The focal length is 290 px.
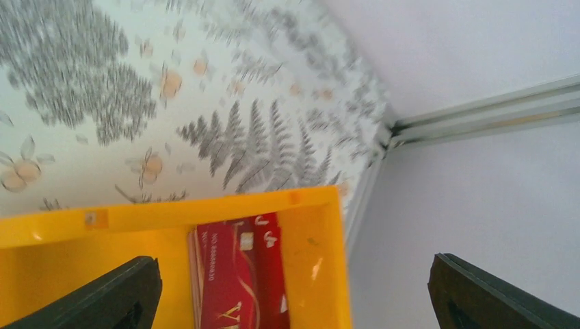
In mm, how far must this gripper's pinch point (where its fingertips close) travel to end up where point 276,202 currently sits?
56

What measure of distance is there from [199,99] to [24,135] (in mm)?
99

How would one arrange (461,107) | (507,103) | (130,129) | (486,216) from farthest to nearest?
(461,107) → (507,103) → (486,216) → (130,129)

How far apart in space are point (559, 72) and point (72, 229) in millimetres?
373

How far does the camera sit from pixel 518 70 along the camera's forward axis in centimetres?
27.7

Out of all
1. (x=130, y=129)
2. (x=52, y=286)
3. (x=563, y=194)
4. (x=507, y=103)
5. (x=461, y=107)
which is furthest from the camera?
(x=461, y=107)

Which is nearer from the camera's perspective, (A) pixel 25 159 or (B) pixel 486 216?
(A) pixel 25 159

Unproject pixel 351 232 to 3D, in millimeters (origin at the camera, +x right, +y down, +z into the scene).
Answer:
(61, 66, 298)

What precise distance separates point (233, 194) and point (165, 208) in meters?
0.103

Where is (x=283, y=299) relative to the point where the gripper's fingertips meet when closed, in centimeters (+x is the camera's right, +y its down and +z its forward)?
(-0.7, 5.7, 10.6)

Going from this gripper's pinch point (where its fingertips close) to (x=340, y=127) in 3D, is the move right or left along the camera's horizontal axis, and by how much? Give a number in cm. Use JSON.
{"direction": "right", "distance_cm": 4.9}

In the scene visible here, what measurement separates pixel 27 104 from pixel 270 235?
155 millimetres

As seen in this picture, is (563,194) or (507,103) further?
(507,103)

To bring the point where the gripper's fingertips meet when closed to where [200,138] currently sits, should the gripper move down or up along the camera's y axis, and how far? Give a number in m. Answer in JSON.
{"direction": "up", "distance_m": 0.054}

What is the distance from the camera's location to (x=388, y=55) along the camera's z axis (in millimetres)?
325

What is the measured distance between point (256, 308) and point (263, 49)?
7.94 inches

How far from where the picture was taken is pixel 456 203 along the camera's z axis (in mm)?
296

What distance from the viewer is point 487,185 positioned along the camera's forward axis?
284mm

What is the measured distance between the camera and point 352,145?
308 mm

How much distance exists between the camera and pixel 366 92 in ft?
1.088

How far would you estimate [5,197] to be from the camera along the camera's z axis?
0.473ft

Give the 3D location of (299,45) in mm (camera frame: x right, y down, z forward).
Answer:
(8, -115, 277)

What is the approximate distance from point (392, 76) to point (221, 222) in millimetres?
271

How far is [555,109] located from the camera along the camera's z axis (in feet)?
0.886

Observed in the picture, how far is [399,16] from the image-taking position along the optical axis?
0.283m

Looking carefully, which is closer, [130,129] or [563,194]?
[130,129]

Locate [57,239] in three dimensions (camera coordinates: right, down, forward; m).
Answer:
(-0.076, 0.024, 0.095)
